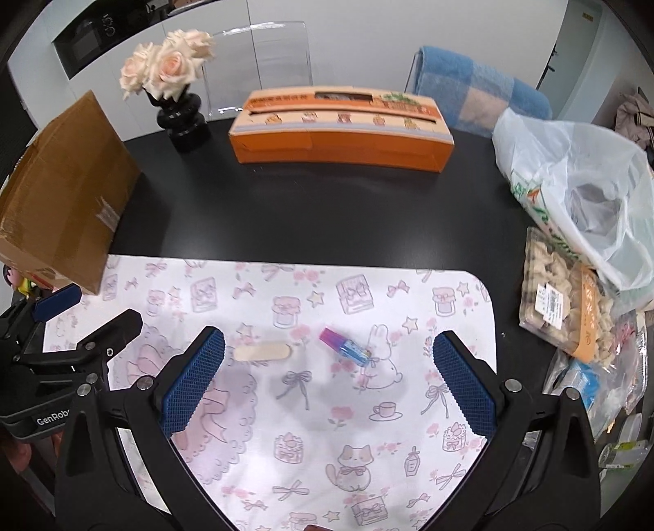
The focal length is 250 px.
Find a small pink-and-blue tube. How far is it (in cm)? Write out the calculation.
Location: (348, 349)
Edge pixels: (321, 332), (369, 361)
Size in the image = √((369 − 321)² + (361 − 332)²) = 56 px
True size ≈ 5.8 cm
Distance from the camera = focal length × true size ÷ size in the image = 250 × 5.8 ÷ 56 = 25.9 cm
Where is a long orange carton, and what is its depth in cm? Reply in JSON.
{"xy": [339, 127], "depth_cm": 31.7}
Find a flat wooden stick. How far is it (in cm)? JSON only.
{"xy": [263, 351], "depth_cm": 25.2}
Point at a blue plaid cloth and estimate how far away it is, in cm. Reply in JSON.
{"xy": [478, 90], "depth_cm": 44.8}
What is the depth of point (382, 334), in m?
0.266
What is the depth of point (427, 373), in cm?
24.6
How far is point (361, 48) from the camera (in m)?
0.809
